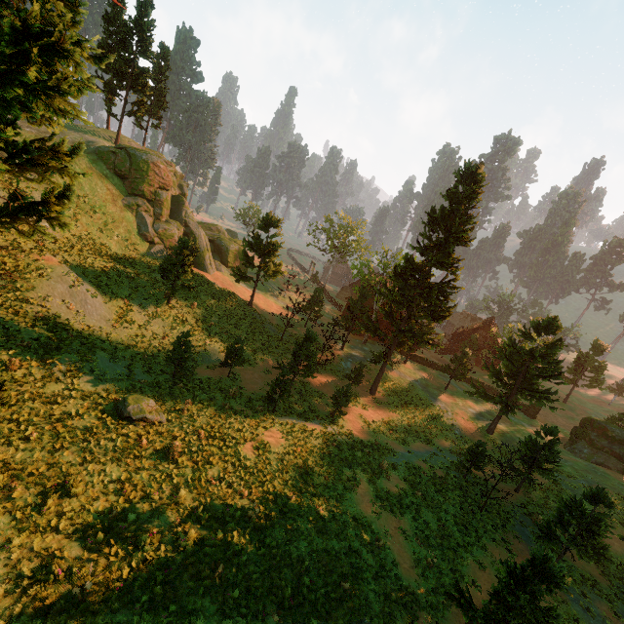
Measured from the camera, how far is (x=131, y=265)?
29125mm

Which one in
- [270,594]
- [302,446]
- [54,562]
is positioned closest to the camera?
[54,562]

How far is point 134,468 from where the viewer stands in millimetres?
12750

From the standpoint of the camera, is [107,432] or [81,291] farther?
[81,291]

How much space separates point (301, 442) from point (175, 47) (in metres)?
101

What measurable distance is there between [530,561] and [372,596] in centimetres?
636

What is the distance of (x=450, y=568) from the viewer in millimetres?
16656

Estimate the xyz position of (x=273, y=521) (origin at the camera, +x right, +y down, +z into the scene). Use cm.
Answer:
(-165, 898, 1340)

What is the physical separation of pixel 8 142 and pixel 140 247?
23313mm

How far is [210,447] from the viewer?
53.3 ft

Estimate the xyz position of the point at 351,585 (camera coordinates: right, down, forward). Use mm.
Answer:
(1632, 11306, 12898)

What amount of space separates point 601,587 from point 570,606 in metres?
3.91

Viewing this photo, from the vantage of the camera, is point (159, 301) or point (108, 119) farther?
point (108, 119)

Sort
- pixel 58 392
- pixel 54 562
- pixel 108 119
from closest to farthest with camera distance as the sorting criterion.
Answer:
pixel 54 562
pixel 58 392
pixel 108 119

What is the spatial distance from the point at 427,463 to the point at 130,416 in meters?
22.3

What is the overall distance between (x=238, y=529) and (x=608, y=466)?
39041 mm

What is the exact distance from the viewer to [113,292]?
24156 millimetres

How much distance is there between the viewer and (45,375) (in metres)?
14.9

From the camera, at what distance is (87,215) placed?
1222 inches

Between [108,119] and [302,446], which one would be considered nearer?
[302,446]

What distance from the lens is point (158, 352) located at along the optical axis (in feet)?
75.8

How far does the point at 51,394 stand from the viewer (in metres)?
14.3

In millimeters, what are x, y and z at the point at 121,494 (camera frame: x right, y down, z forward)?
(-7035, 6747, 11516)
